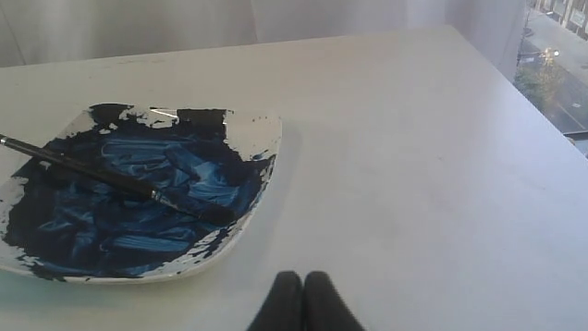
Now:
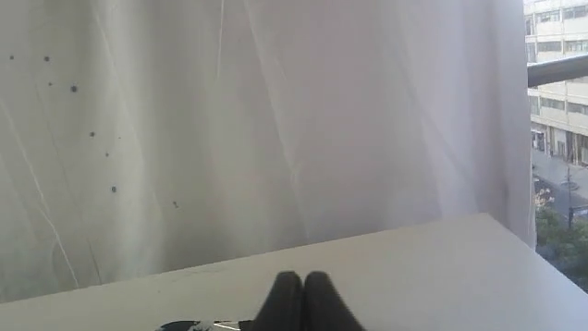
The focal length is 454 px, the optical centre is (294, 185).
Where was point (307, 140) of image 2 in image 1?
out of view
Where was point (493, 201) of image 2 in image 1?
[462, 15]
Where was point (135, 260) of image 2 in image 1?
[61, 41]
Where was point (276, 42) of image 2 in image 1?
out of view
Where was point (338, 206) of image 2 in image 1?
[297, 3]
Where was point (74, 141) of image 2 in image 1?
out of view
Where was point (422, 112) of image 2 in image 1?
out of view
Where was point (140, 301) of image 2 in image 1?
[67, 84]
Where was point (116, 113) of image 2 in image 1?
out of view
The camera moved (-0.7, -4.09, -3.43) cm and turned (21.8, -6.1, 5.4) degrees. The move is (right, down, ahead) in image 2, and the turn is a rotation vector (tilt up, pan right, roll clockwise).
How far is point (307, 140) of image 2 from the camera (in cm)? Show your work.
Same point in image 1: out of view, so can't triangulate
Estimated depth ~ 79.5 cm
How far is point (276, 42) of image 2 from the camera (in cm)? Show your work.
Same point in image 1: out of view, so can't triangulate
Estimated depth ~ 75.3 cm
